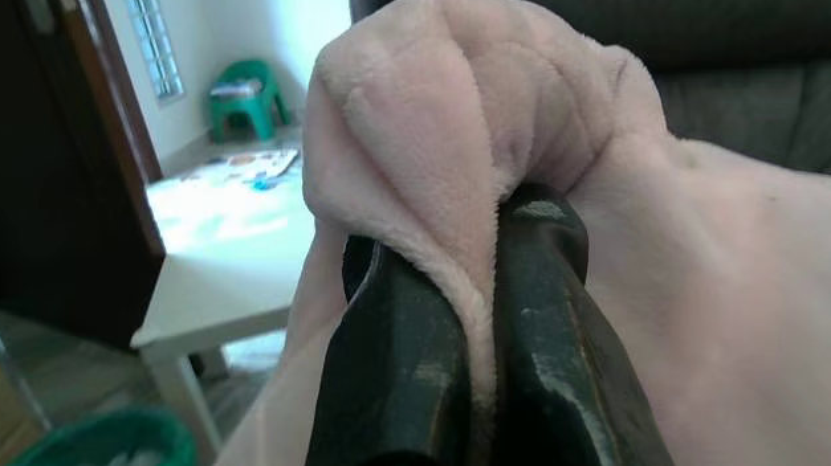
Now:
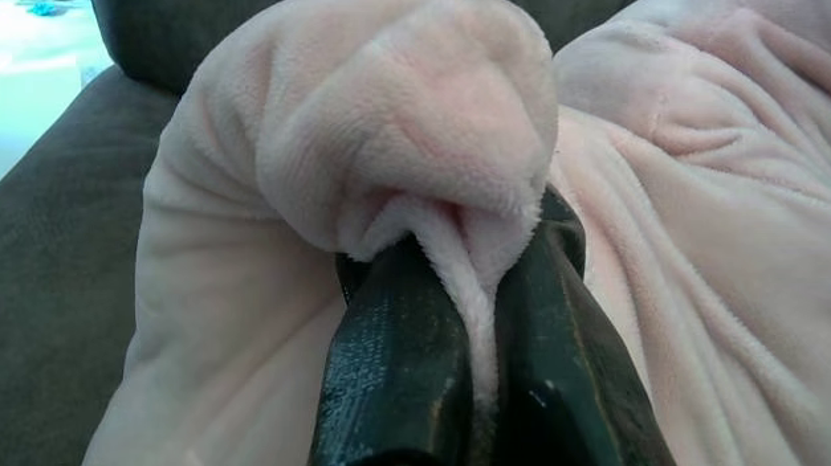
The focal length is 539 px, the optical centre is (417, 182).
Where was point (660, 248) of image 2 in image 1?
out of view
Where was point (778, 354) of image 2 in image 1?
out of view
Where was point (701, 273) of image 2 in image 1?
out of view
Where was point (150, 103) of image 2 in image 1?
hidden
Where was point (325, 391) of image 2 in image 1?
on the gripper
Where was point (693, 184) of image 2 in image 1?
out of view
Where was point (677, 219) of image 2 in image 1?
out of view
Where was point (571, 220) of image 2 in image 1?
on the gripper
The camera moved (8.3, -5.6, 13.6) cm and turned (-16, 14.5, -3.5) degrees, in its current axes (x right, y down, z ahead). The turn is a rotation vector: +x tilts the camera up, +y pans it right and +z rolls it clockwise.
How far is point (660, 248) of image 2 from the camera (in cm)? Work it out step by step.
In image 1: out of view, so can't triangulate
Depth by eye ~ 11.2 cm
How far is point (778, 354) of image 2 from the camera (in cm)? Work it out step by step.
In image 1: out of view, so can't triangulate
Depth by eye ~ 10.3 cm
